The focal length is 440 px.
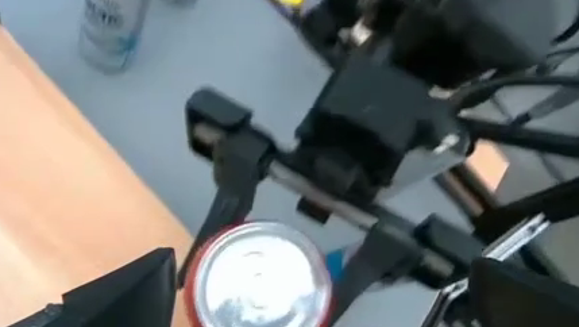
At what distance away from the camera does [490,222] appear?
619 millimetres

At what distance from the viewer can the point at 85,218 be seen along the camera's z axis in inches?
14.12

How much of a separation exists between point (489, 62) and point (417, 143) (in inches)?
2.64

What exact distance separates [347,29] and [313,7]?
0.060 meters

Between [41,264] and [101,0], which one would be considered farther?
[101,0]

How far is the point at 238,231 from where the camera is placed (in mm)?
185

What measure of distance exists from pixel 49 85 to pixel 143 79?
11.3 cm

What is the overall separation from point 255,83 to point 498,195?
0.426 meters

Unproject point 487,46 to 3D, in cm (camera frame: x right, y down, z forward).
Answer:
(10.0, -5.8, 22.5)

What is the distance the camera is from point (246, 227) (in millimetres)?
186

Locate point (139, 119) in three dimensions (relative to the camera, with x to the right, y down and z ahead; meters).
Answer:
(-0.160, -0.046, 0.466)

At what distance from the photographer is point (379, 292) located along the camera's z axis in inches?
20.40

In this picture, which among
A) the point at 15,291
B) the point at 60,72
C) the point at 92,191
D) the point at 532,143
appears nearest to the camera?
the point at 15,291

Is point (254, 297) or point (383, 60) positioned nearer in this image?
point (254, 297)

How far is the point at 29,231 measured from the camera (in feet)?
1.099

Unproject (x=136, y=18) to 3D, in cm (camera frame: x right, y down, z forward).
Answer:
(-14.2, -13.5, 41.3)

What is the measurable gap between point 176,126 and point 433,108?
341mm

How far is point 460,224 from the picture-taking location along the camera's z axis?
62.8 centimetres

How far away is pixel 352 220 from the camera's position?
0.831ft

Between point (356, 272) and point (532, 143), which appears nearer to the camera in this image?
point (356, 272)

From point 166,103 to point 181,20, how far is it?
0.394 ft

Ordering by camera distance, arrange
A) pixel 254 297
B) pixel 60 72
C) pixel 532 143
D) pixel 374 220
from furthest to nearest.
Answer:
pixel 532 143 > pixel 60 72 > pixel 374 220 > pixel 254 297

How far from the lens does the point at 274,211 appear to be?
0.495 m
